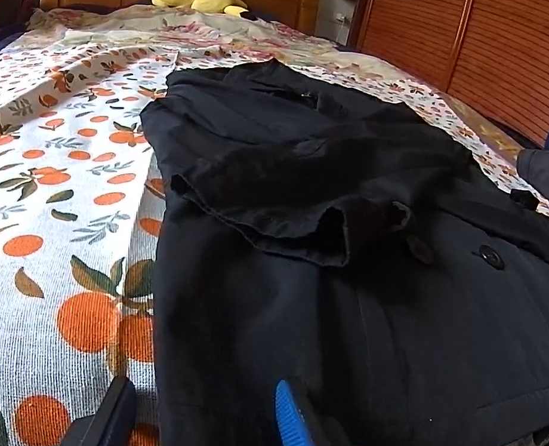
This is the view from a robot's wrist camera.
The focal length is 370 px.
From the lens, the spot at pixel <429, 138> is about 454 millimeters away.
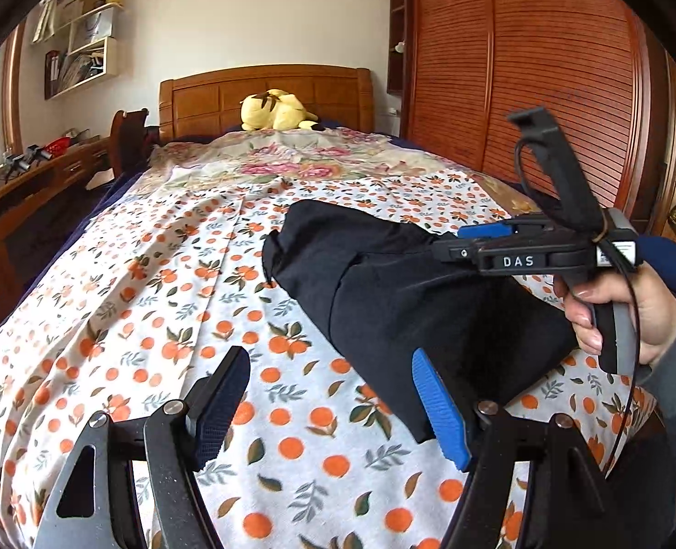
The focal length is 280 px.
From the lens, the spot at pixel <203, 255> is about 450 millimeters away.
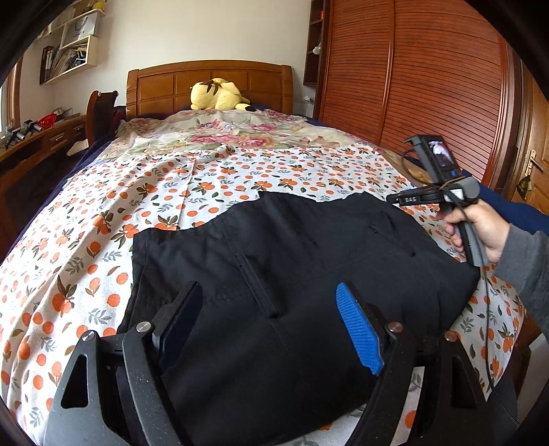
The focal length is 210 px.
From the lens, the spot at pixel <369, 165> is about 684 millimeters away.
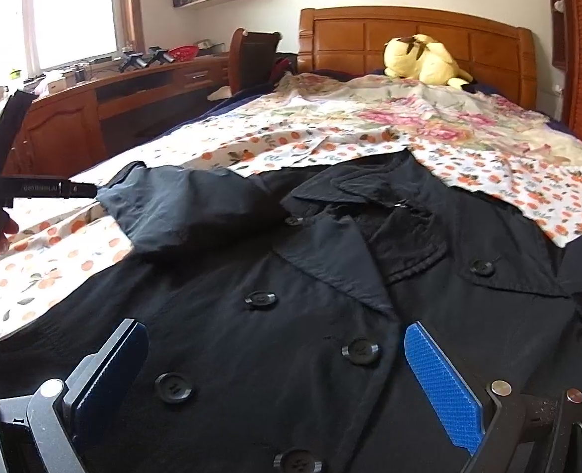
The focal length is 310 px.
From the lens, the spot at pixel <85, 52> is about 1262 millimeters away.
